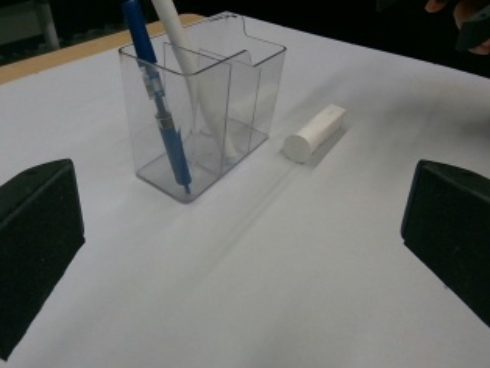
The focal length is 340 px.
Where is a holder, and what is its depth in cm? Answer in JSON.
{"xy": [220, 91], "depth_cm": 22.2}
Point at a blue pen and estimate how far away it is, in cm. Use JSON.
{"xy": [153, 88], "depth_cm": 20.9}
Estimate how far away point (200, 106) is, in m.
0.211
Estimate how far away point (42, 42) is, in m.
2.028
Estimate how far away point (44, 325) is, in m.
0.182
